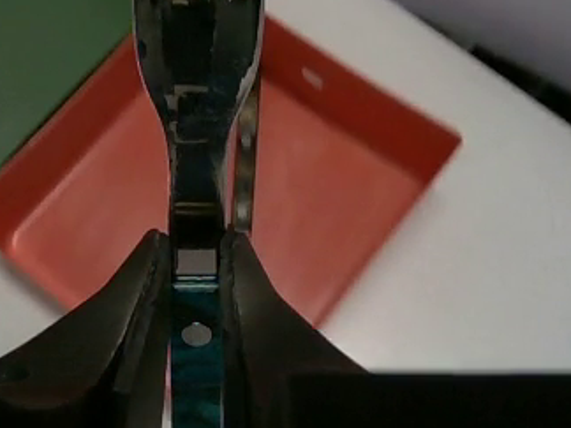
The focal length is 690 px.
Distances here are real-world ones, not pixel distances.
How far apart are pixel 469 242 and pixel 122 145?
219 mm

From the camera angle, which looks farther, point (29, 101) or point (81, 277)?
point (29, 101)

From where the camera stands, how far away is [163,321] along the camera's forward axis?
4.12 inches

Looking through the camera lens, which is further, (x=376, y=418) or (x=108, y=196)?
(x=108, y=196)

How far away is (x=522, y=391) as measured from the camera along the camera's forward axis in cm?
3.5

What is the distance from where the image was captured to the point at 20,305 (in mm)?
390

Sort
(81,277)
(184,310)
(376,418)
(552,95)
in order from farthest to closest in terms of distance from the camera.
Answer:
(552,95), (81,277), (184,310), (376,418)

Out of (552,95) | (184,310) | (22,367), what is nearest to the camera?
(22,367)

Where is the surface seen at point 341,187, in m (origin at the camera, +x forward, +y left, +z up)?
(0.427, -0.033, 0.017)

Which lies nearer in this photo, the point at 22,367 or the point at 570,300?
the point at 22,367

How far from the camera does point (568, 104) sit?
1.533ft

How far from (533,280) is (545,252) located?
2.0cm

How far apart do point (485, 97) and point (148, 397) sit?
410 millimetres

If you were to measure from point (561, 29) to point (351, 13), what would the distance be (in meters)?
0.13

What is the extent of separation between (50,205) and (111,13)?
0.14m

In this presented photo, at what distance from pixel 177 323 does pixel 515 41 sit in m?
0.40

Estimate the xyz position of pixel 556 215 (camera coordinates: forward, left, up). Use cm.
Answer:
(43.2, -16.3, -0.1)

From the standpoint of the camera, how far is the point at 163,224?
16.25 inches

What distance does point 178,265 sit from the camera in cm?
12.6

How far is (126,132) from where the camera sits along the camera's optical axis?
0.42 metres

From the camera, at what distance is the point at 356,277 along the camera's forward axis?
1.316ft

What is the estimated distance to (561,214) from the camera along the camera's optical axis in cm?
43.3

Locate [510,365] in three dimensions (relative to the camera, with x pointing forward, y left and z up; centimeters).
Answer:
(40.2, -12.5, -8.4)
